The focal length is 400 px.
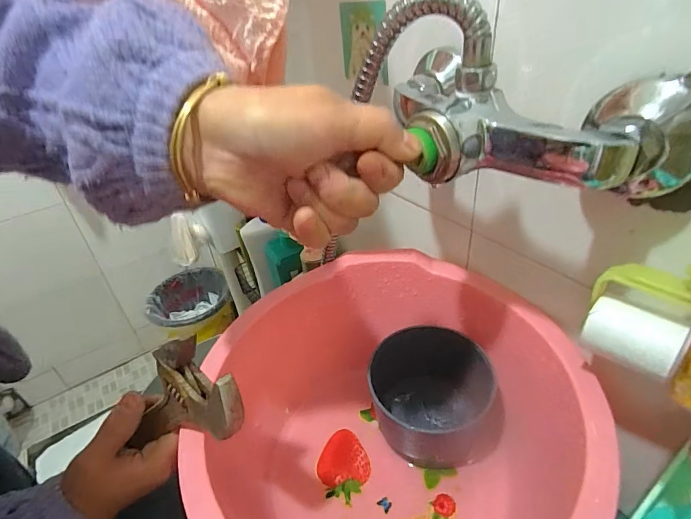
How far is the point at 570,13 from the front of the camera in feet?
0.764

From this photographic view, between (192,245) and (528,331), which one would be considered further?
(192,245)

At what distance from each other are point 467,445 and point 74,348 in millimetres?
1284

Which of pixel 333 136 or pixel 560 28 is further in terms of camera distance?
pixel 560 28

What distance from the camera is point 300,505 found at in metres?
0.341

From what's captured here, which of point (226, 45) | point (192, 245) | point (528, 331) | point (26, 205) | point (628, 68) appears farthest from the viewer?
point (26, 205)

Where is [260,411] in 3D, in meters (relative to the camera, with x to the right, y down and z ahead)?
(-0.079, 0.141, 0.374)

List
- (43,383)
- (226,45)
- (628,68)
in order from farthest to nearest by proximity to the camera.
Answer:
(43,383)
(226,45)
(628,68)

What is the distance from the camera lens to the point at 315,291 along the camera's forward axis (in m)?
0.393

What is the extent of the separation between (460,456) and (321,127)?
30.8 cm

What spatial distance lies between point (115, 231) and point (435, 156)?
45.14 inches

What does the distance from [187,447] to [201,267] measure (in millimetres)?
1075

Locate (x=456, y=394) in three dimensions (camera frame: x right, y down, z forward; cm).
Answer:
(10.9, 13.3, 39.7)

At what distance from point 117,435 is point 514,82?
359mm

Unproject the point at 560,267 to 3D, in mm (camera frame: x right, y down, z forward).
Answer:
(165, 6, 312)

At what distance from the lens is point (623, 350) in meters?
0.243

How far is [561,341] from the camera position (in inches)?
12.05

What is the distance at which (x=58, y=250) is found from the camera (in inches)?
43.55

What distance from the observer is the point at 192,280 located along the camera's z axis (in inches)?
50.62

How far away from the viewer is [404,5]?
0.709 feet

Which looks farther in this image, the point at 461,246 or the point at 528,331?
the point at 461,246

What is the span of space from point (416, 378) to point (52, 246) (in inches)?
44.15

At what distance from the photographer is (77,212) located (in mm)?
1066
